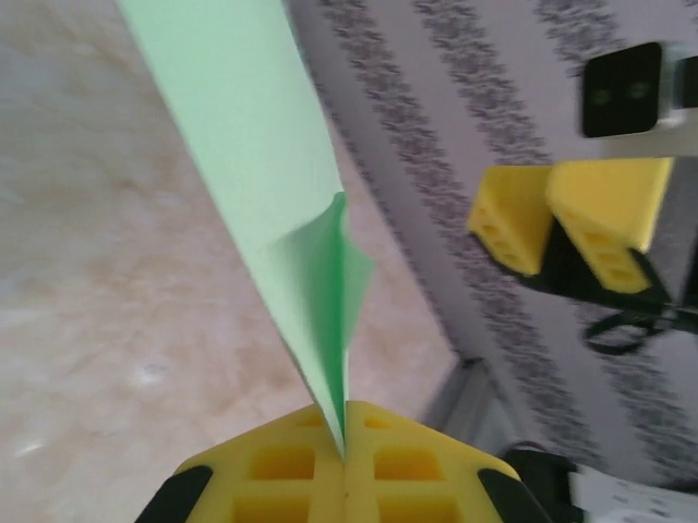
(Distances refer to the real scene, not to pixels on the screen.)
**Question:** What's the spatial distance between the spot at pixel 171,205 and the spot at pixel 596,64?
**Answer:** 0.318 meters

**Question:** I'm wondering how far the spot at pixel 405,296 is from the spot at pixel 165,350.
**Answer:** 0.383 meters

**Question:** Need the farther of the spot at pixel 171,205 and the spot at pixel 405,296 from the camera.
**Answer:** the spot at pixel 405,296

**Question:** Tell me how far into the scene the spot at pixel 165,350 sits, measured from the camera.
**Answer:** 0.314 meters

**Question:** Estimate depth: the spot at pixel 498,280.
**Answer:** 0.686 meters

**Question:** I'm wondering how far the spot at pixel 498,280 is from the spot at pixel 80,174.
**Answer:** 0.587 meters

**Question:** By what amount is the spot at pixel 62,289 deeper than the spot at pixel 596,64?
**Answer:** 0.070 meters

